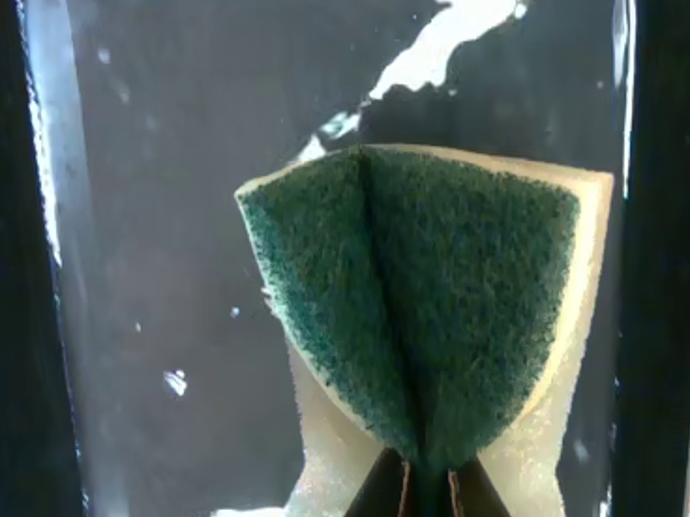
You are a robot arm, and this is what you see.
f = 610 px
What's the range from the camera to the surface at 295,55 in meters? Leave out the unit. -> 0.176
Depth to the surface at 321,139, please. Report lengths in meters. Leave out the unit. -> 0.180
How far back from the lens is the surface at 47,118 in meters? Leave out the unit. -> 0.187
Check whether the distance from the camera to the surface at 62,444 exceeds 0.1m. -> yes
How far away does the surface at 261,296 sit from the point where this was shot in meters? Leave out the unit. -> 0.192
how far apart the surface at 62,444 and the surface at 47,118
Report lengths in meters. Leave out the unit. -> 0.100
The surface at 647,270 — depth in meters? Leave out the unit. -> 0.164
